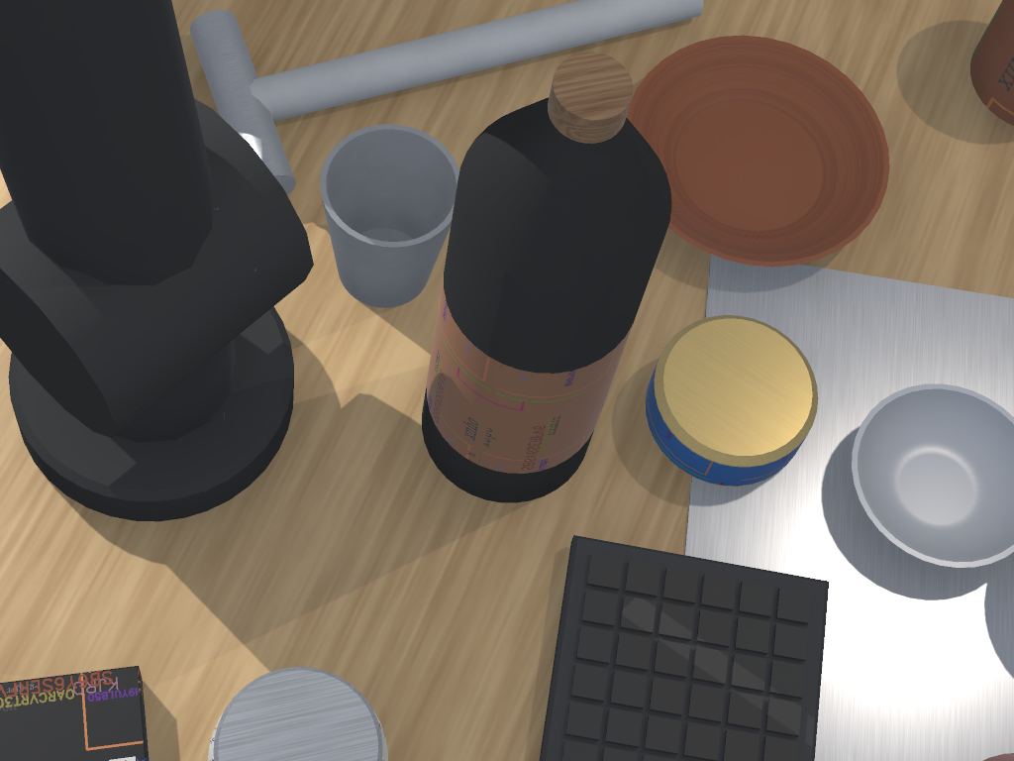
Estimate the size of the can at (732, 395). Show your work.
Real size ≈ 8.8 cm
Edge pixels: (690, 474), (771, 326)
Apparent size = √((771 - 690)² + (474 - 326)²) = 169 px
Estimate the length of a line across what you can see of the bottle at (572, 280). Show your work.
Real size ≈ 8.5 cm
Edge pixels: (446, 261), (643, 292)
Apparent size = √((643 - 446)² + (292 - 261)²) = 199 px
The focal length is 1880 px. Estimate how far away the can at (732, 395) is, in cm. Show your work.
Depth = focal length × real size / apparent size = 1880 × 8.8 / 169 = 97.9 cm
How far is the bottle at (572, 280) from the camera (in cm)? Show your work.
Depth = focal length × real size / apparent size = 1880 × 8.5 / 199 = 80.3 cm
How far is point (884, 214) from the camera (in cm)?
105.1
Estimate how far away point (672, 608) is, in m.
0.92
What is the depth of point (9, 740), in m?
0.85
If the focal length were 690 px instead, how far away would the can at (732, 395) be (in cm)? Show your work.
Depth = focal length × real size / apparent size = 690 × 8.8 / 169 = 35.9 cm
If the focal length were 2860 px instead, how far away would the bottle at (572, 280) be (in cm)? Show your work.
Depth = focal length × real size / apparent size = 2860 × 8.5 / 199 = 122.2 cm
